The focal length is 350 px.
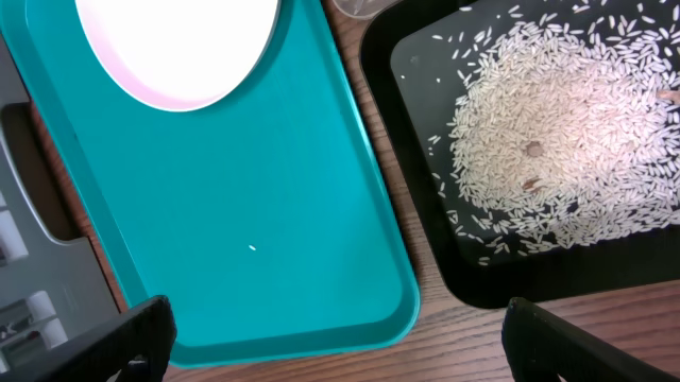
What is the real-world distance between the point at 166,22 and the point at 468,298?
0.30 metres

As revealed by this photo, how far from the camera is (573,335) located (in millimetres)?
69

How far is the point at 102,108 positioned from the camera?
0.33m

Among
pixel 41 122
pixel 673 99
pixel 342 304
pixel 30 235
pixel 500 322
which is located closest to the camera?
pixel 673 99

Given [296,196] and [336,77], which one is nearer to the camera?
[336,77]

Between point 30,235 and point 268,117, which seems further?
point 30,235

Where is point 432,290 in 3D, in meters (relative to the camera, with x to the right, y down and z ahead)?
(0.073, 0.077, 0.263)

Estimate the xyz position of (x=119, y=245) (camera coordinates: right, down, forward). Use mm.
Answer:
(-227, 59, 358)

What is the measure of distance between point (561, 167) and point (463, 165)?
5.7 cm

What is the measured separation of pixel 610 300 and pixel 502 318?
2.68 inches

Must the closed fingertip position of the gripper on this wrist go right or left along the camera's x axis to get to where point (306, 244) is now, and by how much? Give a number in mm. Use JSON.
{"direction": "left", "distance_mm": 25}

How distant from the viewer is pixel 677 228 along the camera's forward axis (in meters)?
0.20

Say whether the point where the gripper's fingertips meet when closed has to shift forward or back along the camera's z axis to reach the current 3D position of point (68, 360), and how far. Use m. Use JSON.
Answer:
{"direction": "back", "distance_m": 0.035}

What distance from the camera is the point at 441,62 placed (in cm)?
22.1

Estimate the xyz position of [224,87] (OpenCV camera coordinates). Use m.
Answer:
(-0.086, -0.078, 0.264)

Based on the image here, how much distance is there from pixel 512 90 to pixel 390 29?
0.08m

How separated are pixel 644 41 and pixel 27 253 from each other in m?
0.51

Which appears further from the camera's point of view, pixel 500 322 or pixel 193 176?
pixel 193 176

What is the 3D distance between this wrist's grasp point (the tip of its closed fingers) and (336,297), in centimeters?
20.2

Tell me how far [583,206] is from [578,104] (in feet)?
0.20

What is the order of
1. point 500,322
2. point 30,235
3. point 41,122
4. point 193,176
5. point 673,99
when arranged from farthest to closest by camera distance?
point 41,122 > point 30,235 > point 193,176 > point 500,322 > point 673,99

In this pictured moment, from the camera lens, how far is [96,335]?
0.225 ft

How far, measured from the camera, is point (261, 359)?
1.033 feet

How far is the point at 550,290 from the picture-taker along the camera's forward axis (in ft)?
0.67

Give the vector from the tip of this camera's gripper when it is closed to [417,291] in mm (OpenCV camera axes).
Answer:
(58, 38, 153)

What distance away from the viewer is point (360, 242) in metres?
0.27

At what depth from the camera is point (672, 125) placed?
0.19 metres
